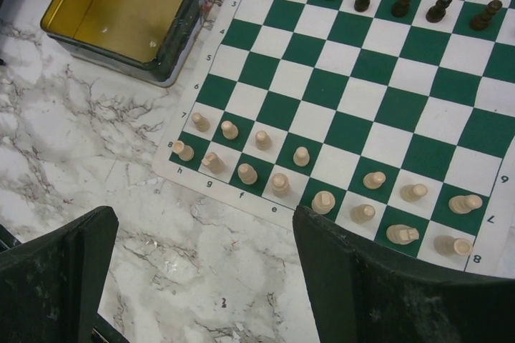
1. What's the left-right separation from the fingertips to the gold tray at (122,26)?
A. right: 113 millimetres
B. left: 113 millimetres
B
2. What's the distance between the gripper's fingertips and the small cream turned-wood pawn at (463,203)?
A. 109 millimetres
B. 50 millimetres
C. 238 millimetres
C
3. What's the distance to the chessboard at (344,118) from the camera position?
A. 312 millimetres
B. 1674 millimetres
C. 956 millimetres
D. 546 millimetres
A
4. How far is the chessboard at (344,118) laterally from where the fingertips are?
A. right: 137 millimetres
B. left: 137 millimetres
A
